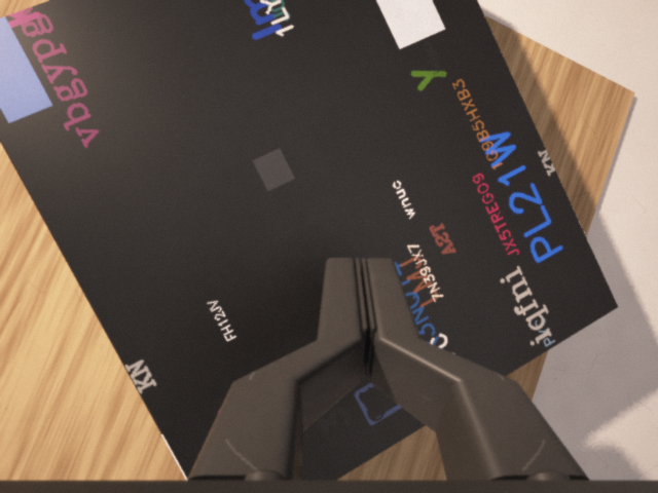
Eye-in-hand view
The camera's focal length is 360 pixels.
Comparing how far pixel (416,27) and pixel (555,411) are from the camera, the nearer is pixel (416,27).
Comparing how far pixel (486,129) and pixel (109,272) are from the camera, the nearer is pixel (109,272).
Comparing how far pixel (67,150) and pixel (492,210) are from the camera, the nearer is pixel (67,150).
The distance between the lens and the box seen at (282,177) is 14.2 cm.
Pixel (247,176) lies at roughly 14.0 cm from the camera.
